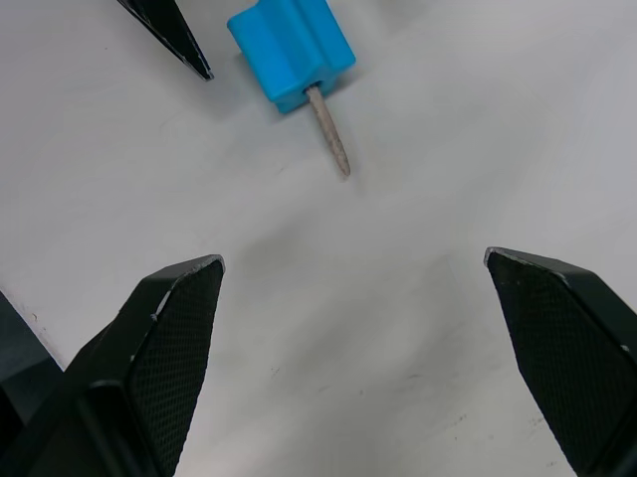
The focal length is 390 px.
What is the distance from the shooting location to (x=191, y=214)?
0.135m

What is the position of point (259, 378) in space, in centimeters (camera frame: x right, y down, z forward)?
(-2.0, 4.8, 13.0)

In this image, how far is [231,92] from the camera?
14.0cm

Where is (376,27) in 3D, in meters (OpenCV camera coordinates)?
(0.022, -0.081, 0.150)

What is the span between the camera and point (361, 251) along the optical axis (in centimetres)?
14.1

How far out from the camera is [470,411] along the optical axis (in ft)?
0.450

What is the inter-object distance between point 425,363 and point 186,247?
9.3cm

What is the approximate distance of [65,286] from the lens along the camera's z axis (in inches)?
5.04

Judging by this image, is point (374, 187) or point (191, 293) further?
point (374, 187)

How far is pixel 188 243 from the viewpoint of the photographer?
133 millimetres

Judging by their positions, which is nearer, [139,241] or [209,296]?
[209,296]

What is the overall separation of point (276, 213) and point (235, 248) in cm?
1.9

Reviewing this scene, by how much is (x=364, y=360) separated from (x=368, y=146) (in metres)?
0.078

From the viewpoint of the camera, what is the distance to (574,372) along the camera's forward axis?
68mm

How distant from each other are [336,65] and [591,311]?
9.9cm

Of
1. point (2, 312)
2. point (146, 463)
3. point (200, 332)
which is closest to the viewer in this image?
point (146, 463)

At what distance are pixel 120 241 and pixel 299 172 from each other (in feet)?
0.216

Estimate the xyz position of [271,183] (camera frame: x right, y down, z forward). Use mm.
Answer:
(-17, -19, 139)

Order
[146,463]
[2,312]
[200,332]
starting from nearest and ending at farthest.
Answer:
[146,463]
[200,332]
[2,312]

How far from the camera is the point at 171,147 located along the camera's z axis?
0.136 metres

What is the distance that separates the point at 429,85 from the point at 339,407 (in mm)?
124

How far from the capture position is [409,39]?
0.152m

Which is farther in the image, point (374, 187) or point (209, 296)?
point (374, 187)
